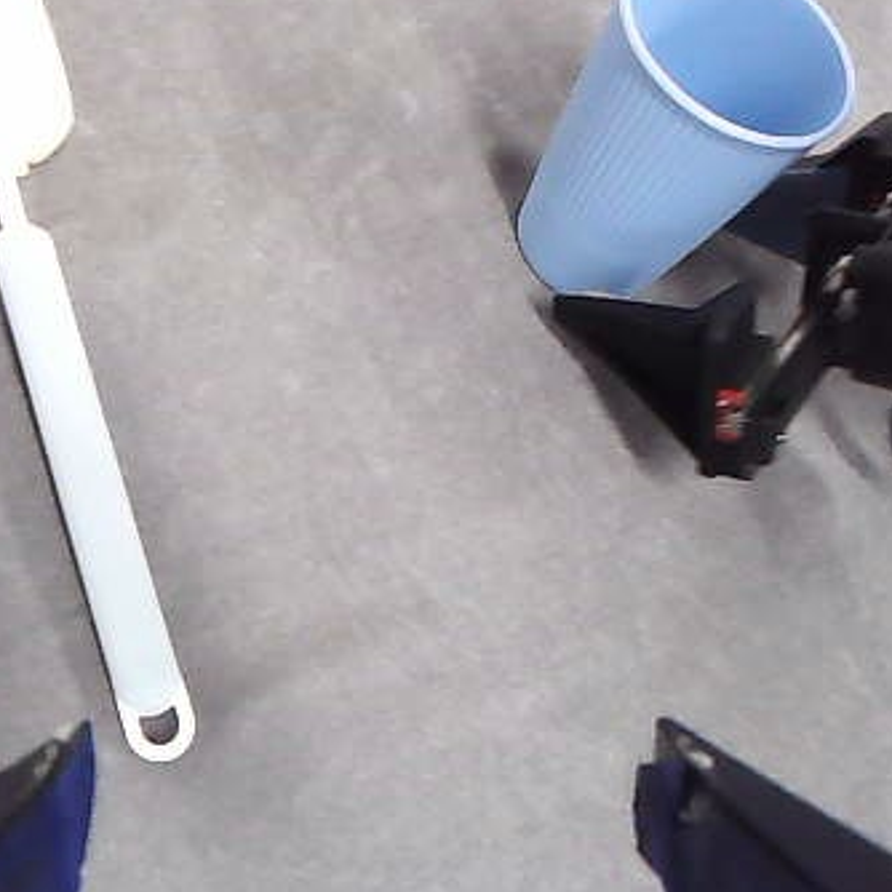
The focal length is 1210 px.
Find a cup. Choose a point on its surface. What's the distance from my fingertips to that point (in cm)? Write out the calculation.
Where the fingertips would meet: pixel (371, 765), depth ≈ 13.3 cm
Cup: pixel (717, 76), depth ≈ 43.5 cm
Ahead = object depth - fingertip depth = 43.5 - 13.3 = 30.2 cm
Right of the fingertips ≈ 12.3 cm
Down from the fingertips ≈ -18.6 cm
Distance = √(ahead² + right² + down²) = √(30.2² + 12.3² + (-18.6)²) = 37.5 cm
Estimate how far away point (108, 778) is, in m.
0.33
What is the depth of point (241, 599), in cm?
36.7
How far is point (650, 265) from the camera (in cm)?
44.2
